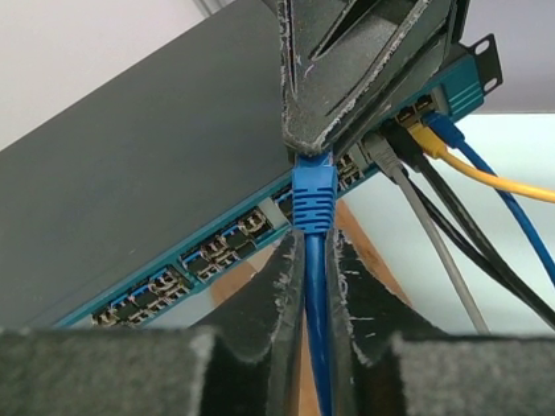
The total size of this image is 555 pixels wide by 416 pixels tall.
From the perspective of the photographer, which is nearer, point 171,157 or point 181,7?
point 171,157

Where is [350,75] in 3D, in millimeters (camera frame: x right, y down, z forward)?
(25, -45, 173)

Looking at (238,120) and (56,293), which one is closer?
(56,293)

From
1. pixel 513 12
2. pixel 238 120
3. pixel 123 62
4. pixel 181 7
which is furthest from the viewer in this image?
pixel 181 7

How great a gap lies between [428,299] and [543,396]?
55.9 centimetres

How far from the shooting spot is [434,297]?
1.838 feet

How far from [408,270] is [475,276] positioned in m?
0.077

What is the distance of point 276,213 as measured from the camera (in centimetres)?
33.5

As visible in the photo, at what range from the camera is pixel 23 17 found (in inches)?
24.19

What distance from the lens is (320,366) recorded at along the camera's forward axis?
125mm

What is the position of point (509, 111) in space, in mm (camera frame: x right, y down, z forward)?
(337, -140, 716)

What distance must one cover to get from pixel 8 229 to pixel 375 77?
0.375 meters

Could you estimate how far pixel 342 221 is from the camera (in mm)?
681

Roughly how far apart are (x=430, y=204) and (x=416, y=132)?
54 mm

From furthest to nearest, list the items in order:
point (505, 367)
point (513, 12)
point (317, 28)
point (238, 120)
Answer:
point (513, 12) > point (238, 120) > point (317, 28) > point (505, 367)

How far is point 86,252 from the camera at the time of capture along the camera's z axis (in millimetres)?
368

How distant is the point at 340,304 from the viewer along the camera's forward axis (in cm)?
9.2

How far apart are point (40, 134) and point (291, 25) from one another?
426 mm

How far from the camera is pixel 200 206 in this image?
341mm

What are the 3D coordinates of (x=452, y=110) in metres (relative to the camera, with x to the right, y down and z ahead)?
(0.116, -0.065, 0.330)

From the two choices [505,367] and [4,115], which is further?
[4,115]

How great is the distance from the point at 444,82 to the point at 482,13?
0.388m

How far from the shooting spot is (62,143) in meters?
0.498
